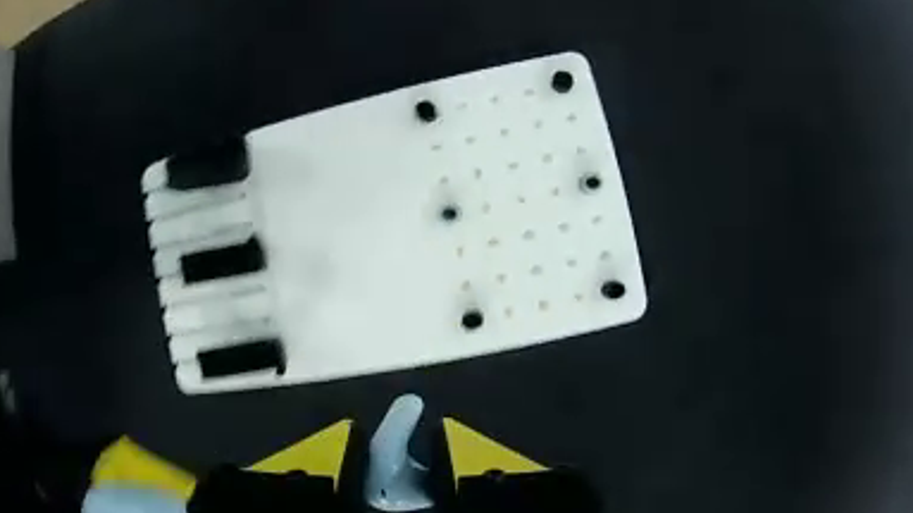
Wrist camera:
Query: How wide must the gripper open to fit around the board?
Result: approximately 15.6 centimeters
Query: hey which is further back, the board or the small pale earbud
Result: the board
